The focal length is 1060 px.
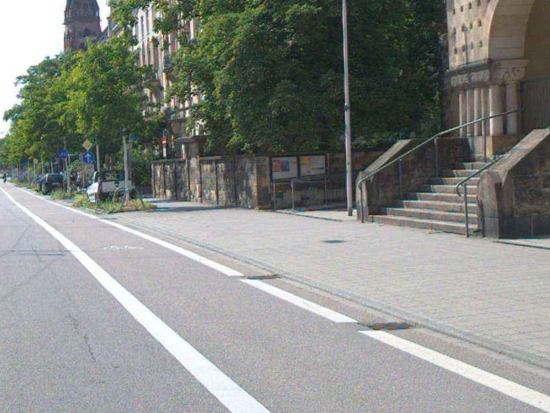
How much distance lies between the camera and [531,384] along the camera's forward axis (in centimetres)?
803

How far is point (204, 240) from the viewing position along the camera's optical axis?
74.2 ft

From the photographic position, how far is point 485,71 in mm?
25185

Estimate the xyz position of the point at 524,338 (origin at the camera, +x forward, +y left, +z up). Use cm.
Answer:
(972, -219, -111)

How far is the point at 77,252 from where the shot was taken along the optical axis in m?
20.1

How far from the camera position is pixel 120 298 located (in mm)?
13050

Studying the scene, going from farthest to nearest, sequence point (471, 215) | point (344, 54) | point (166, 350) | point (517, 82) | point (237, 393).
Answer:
point (344, 54)
point (517, 82)
point (471, 215)
point (166, 350)
point (237, 393)

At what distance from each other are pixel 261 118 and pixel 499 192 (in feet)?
48.5

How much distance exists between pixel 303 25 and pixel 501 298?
70.1 feet

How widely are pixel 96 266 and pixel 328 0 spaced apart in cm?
1742

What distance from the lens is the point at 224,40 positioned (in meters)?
33.6

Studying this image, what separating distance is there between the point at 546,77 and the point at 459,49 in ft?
8.63

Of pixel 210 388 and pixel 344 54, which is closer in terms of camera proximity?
pixel 210 388

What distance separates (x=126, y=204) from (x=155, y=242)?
18.2m

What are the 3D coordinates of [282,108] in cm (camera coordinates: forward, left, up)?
(3531, -23, 311)

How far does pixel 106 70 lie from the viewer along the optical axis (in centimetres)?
3989

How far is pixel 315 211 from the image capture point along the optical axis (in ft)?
101

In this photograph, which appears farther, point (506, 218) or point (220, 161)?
point (220, 161)

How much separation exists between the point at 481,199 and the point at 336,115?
1329cm

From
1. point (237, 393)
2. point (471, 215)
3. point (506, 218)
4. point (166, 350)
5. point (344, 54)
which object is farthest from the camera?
point (344, 54)

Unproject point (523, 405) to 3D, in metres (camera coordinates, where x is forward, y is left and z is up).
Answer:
(7.26, -1.63, -1.25)

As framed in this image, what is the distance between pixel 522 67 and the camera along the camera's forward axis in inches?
988

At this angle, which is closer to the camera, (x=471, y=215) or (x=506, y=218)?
(x=506, y=218)
